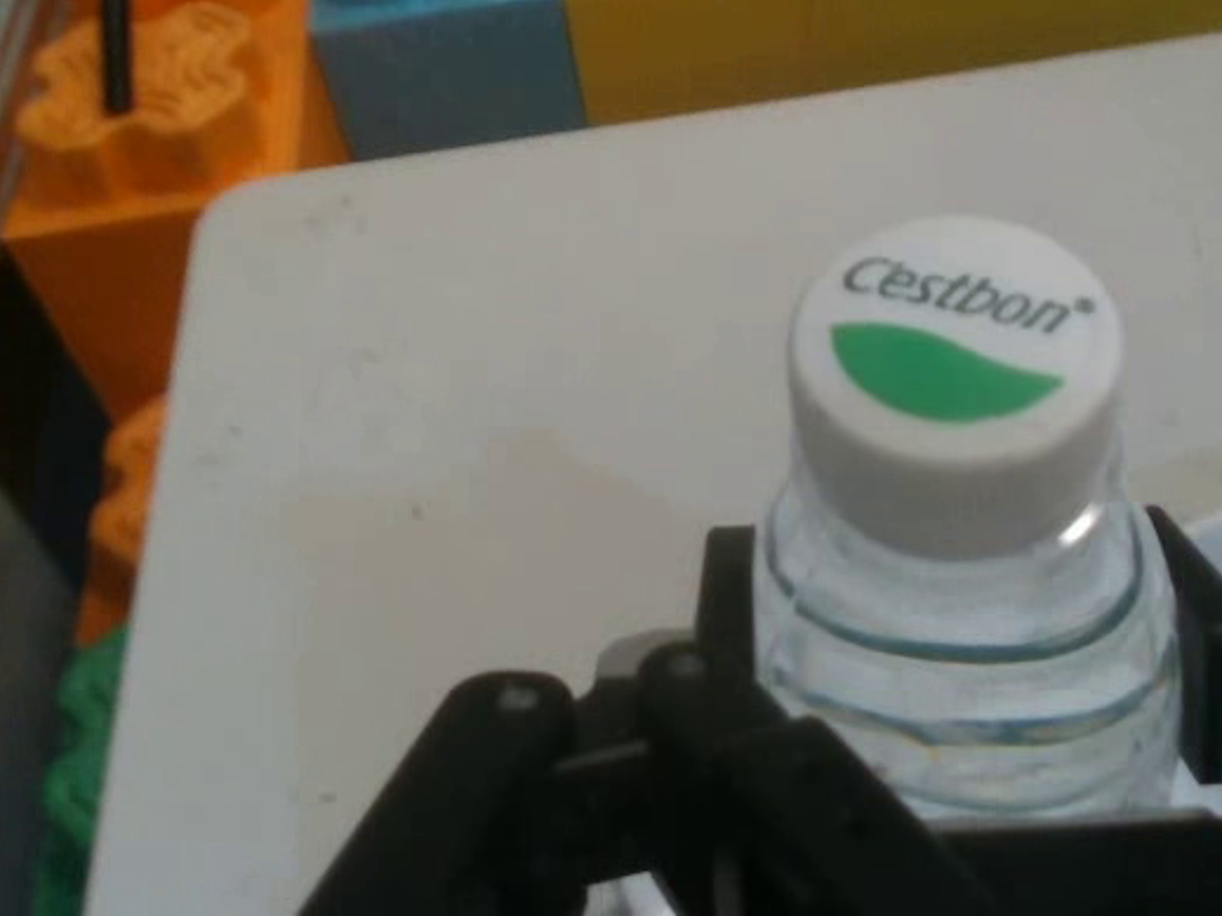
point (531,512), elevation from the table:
0.0 centimeters
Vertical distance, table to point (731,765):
26.6 centimeters
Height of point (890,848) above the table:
27.2 centimeters
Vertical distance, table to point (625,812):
24.6 centimeters
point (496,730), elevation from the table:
25.5 centimeters
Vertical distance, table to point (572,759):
25.1 centimeters
